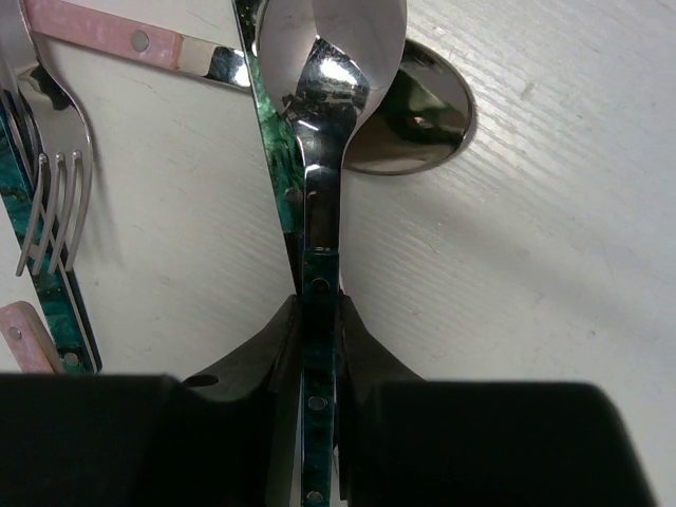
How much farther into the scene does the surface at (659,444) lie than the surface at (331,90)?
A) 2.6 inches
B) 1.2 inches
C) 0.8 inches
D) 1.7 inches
D) 1.7 inches

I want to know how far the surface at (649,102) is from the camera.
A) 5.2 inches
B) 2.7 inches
A) 5.2 inches

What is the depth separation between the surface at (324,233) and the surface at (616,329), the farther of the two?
0.8 inches

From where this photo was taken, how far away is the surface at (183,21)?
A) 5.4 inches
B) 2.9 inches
A) 5.4 inches

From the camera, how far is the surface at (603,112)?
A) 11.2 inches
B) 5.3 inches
B) 5.3 inches

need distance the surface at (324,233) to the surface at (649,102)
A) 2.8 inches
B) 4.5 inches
B) 4.5 inches

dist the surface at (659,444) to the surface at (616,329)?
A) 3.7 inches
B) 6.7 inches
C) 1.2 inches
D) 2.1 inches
D) 2.1 inches

